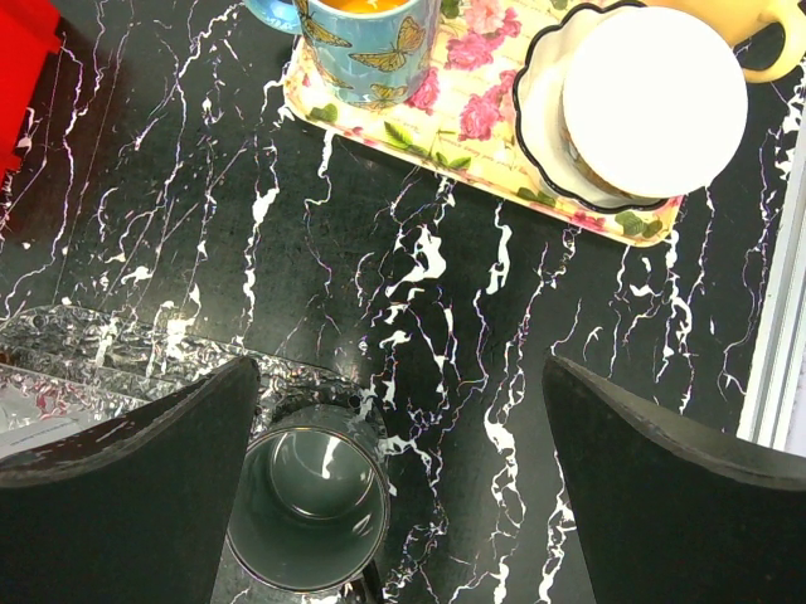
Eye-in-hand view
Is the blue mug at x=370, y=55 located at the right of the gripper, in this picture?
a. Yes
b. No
b.
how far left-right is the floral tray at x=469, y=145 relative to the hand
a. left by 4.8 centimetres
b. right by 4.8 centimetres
b.
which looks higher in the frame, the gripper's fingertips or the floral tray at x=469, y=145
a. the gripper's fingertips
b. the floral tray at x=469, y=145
b.
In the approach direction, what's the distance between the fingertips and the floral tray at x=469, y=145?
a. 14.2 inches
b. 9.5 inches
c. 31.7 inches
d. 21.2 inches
b.
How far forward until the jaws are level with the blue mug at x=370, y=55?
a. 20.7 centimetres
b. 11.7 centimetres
a.
